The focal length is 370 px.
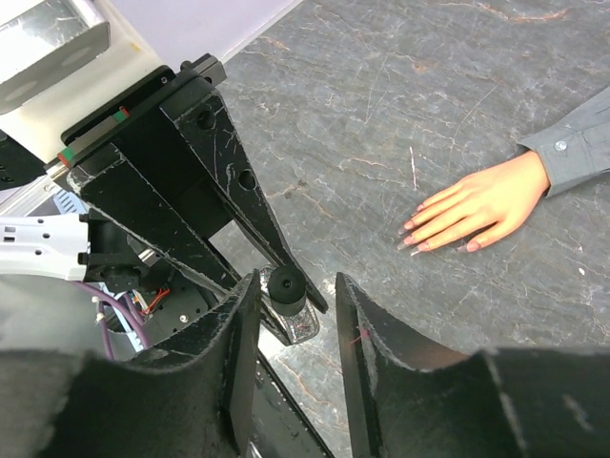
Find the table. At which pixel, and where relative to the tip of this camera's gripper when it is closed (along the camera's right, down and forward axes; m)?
(381, 95), offset (0.120, -0.222, 0.408)

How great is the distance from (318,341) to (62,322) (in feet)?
1.26

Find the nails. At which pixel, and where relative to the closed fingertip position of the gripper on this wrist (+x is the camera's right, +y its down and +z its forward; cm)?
(408, 225), offset (13.5, -2.6, 32.2)

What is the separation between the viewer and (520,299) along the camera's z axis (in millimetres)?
425

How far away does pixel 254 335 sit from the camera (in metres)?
0.13

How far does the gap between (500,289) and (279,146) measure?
0.36m

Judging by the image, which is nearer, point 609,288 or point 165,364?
point 165,364

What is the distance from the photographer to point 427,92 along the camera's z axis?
54.3cm

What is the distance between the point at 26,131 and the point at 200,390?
0.12 metres

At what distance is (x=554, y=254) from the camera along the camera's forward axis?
0.43 meters

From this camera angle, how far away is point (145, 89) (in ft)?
0.48

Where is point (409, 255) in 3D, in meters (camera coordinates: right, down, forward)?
(0.134, 0.032, 0.469)

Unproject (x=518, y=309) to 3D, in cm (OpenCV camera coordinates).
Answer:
(24.7, 9.1, 42.3)

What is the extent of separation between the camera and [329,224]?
50.6cm

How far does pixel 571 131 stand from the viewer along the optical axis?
1.411 ft

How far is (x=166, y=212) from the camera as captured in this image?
154 millimetres

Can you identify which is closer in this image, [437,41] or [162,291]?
[162,291]

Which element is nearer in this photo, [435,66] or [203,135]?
[203,135]
